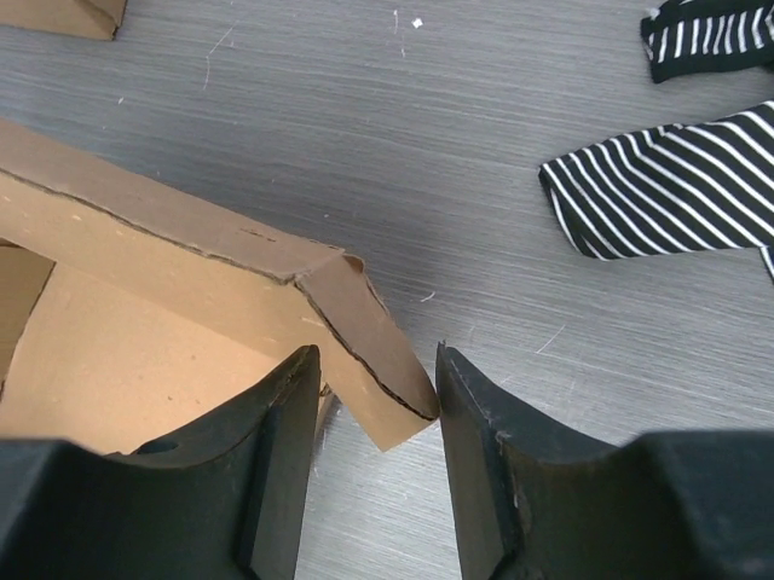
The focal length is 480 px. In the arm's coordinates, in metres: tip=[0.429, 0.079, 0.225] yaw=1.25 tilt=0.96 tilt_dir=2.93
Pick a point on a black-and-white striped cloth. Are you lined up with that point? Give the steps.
Black-and-white striped cloth: at (668, 187)
Spot straight below the gripper: (424, 339)
Gap right in the picture ≈ 0.158 m
Gap up in the picture ≈ 0.095 m
Picture right, in the arm's axes = (cos(yaw), sin(yaw)) = (cos(1.25), sin(1.25)) = (0.315, 0.949)
Picture up, in the arm's axes = (-sin(yaw), cos(yaw)) = (-0.949, 0.315)
Move = gap right × picture right + gap up × picture up = 0.158 × (0.315, 0.949) + 0.095 × (-0.949, 0.315) = (-0.040, 0.180) m
Target = tip + move = (0.429, 0.079) + (-0.040, 0.180) = (0.389, 0.259) m
Distance to move = √((-0.040)² + 0.180²) = 0.184 m
Lined up (within 0.02 m)? 0.184 ≥ 0.02, so no
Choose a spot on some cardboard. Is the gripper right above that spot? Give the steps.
Cardboard: at (146, 357)
Spot straight below the gripper: (424, 339)
Gap right in the picture ≈ -0.218 m
Gap up in the picture ≈ -0.014 m
Picture right, in the arm's axes = (cos(yaw), sin(yaw)) = (cos(1.25), sin(1.25)) = (0.315, 0.949)
Picture up, in the arm's axes = (-sin(yaw), cos(yaw)) = (-0.949, 0.315)
Move = gap right × picture right + gap up × picture up = -0.218 × (0.315, 0.949) + (-0.014) × (-0.949, 0.315) = (-0.055, -0.211) m
Target = tip + move = (0.429, 0.079) + (-0.055, -0.211) = (0.374, -0.132) m
Distance to move = √((-0.055)² + (-0.211)²) = 0.218 m
Lined up (within 0.02 m)? 0.218 ≥ 0.02, so no
